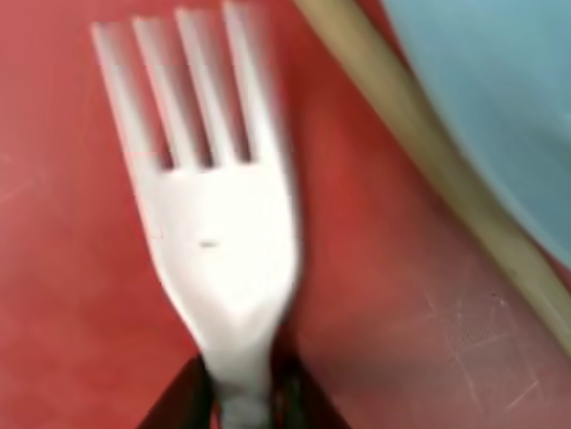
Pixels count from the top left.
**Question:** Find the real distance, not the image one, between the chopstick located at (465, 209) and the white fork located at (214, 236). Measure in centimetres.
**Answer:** About 4.3 centimetres

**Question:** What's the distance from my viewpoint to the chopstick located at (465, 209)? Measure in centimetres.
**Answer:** About 7.8 centimetres

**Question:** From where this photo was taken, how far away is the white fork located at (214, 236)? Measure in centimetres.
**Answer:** About 7.5 centimetres

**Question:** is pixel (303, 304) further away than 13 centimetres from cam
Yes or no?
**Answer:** No

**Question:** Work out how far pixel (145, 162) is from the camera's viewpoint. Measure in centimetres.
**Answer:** About 7.0 centimetres

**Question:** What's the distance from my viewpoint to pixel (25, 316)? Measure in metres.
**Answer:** About 0.087 metres

